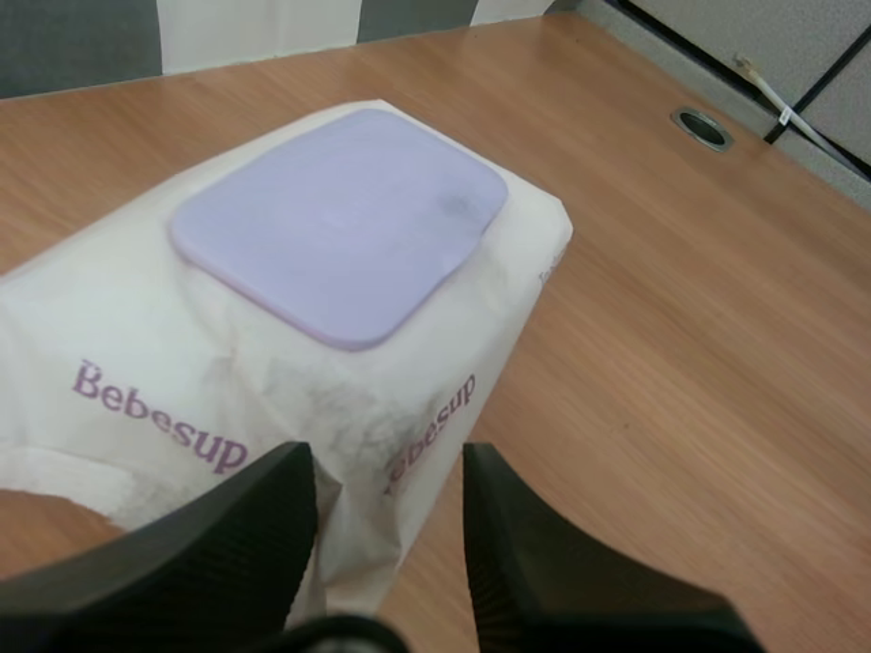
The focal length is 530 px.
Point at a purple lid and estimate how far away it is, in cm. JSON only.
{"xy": [340, 227], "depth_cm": 15.4}
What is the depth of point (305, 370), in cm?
12.7
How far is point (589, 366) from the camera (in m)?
0.27
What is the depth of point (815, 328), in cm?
37.5
